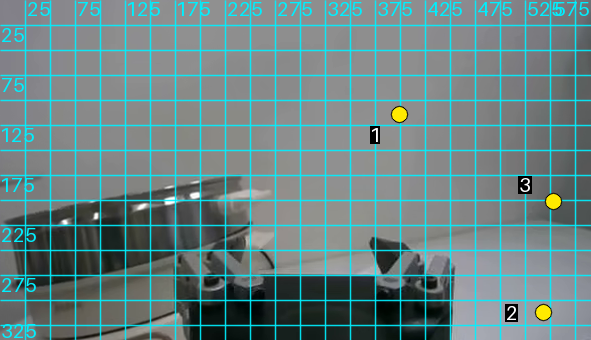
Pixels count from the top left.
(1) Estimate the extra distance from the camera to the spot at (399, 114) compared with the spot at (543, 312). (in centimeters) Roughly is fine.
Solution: Depth difference is 38cm.
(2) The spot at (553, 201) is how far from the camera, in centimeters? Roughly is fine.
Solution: Somewhere near 74cm.
